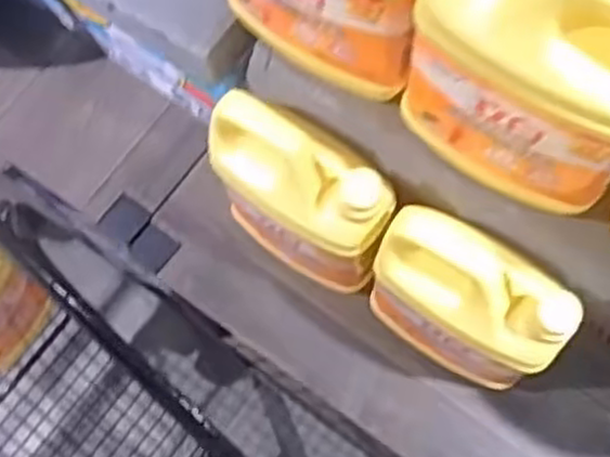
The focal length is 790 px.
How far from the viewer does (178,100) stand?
2.597ft

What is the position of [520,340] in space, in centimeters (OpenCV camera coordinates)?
(14.7, 7.7, 53.7)

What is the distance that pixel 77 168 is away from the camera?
81.2 centimetres

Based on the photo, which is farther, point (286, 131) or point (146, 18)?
point (146, 18)

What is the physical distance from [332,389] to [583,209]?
0.306 meters

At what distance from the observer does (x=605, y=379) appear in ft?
2.374

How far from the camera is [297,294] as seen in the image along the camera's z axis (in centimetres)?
73.9

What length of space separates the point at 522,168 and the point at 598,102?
0.097 meters

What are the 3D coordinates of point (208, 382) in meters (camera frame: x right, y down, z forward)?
(-0.186, 0.298, 1.535)

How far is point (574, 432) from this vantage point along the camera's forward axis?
0.696 meters

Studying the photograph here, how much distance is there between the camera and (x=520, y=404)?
0.699 metres

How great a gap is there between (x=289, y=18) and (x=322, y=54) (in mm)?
32

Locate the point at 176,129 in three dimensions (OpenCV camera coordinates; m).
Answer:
(-0.129, -0.099, 0.796)

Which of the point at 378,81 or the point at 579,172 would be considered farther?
the point at 378,81

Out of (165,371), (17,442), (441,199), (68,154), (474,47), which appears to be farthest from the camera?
(165,371)

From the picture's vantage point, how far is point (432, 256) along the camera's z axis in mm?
544

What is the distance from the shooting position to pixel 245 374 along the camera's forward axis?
1537mm

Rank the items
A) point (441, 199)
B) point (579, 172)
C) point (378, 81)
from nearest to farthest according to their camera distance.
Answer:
point (579, 172) → point (378, 81) → point (441, 199)

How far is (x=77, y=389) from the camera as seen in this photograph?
1125mm

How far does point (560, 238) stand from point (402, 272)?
0.116 metres

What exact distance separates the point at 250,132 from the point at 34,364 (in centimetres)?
73.3

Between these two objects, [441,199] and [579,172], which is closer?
[579,172]

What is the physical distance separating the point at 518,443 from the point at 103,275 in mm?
1056
